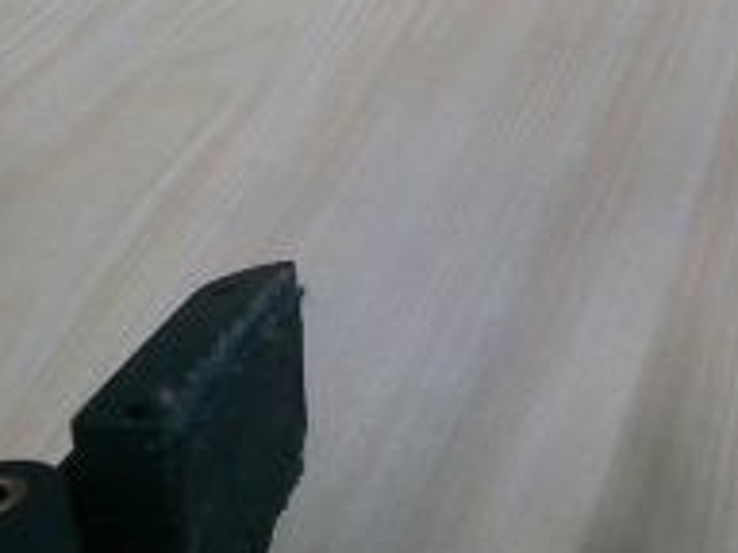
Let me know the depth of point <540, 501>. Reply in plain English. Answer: Seen from the camera, point <540, 501> lies at a depth of 5.8 in.
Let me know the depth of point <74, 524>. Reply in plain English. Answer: Seen from the camera, point <74, 524> lies at a depth of 2.7 in.
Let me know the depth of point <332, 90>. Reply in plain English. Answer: Seen from the camera, point <332, 90> lies at a depth of 8.8 in.
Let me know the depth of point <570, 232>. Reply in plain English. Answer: Seen from the camera, point <570, 232> lies at a depth of 7.3 in.
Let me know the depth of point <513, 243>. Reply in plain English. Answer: Seen from the camera, point <513, 243> lies at a depth of 7.3 in.
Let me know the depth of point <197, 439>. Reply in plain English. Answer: Seen from the camera, point <197, 439> lies at a depth of 2.9 in.
